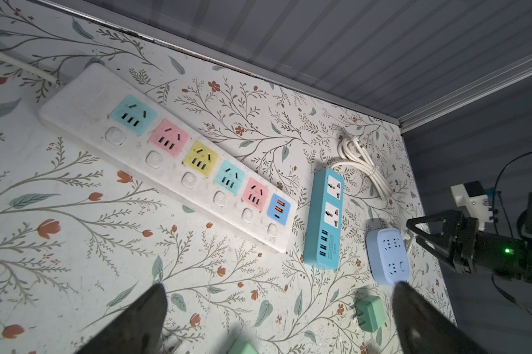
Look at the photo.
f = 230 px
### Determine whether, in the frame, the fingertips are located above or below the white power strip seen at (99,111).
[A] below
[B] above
[A] below

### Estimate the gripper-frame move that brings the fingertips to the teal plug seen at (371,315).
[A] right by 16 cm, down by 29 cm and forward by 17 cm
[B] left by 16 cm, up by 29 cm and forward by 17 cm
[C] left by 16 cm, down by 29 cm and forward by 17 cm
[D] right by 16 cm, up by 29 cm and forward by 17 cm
[A] right by 16 cm, down by 29 cm and forward by 17 cm

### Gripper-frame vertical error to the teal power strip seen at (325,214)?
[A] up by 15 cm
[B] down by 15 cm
[B] down by 15 cm

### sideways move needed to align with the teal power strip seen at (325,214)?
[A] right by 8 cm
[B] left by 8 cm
[A] right by 8 cm

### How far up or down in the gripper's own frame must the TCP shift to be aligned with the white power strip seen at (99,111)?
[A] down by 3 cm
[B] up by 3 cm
[B] up by 3 cm

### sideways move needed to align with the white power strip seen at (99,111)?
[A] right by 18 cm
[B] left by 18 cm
[B] left by 18 cm

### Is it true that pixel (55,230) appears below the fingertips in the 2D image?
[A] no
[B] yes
[A] no

